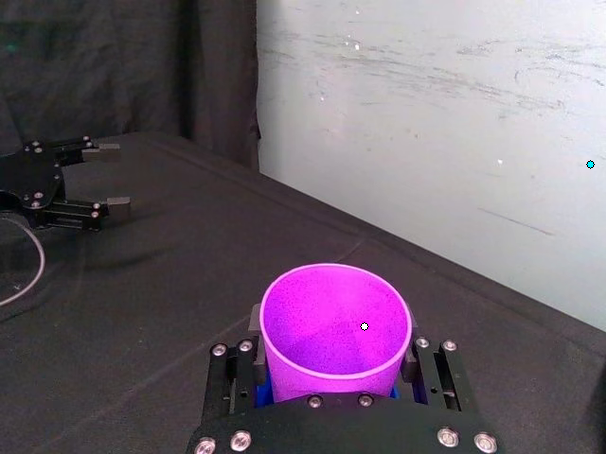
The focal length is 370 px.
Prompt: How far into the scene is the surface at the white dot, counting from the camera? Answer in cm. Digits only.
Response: 18.4

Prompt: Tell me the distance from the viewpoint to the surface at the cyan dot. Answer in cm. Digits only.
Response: 50.8

